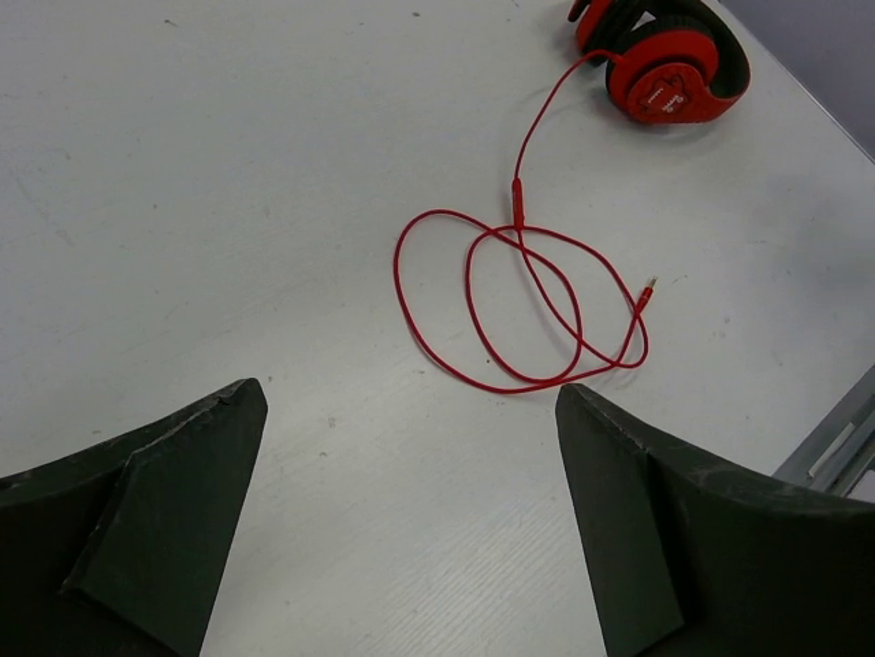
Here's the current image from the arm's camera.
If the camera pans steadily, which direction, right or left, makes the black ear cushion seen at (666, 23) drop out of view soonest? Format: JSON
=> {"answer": "left"}
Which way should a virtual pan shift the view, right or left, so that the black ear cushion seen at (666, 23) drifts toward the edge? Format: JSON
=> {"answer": "left"}
